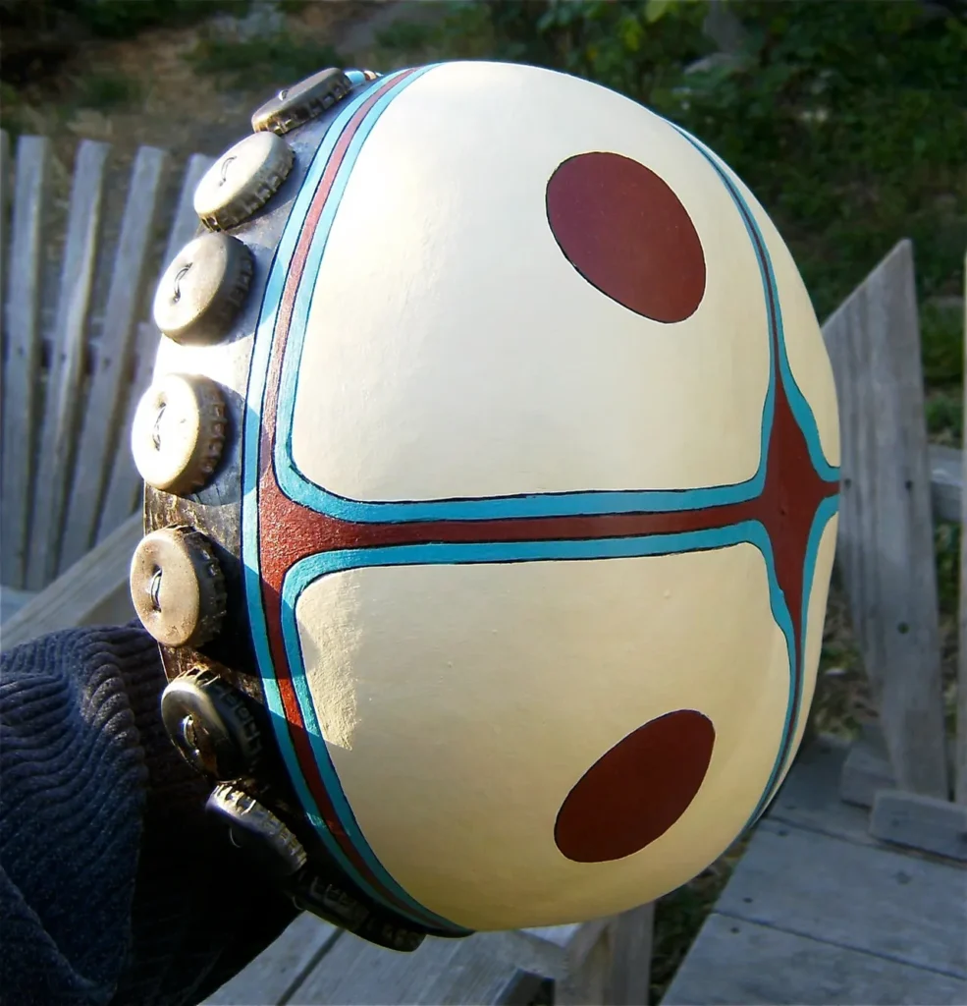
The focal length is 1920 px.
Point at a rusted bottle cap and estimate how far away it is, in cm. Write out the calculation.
Location: (178, 586)
Opposite edges: (164, 528), (191, 644)
Size in the image = √((191 - 164)² + (644 - 528)²) = 119 px
Physical size ≈ 3.1 cm
Depth = focal length × physical size / size in the image = 1920 × 3.1 / 119 = 50.0 cm
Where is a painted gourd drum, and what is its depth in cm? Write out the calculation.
Location: (481, 497)
Opposite edges: (463, 63), (506, 925)
Size in the image = √((506 - 463)² + (925 - 63)²) = 863 px
Physical size ≈ 22.2 cm
Depth = focal length × physical size / size in the image = 1920 × 22.2 / 863 = 49.4 cm
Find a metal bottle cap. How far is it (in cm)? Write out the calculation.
Location: (179, 432)
Opposite edges: (167, 492), (190, 374)
Size in the image = √((190 - 167)² + (492 - 374)²) = 120 px
Physical size ≈ 3.1 cm
Depth = focal length × physical size / size in the image = 1920 × 3.1 / 120 = 49.6 cm
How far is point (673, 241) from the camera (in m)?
0.504
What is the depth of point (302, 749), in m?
0.500
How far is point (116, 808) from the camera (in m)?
0.543
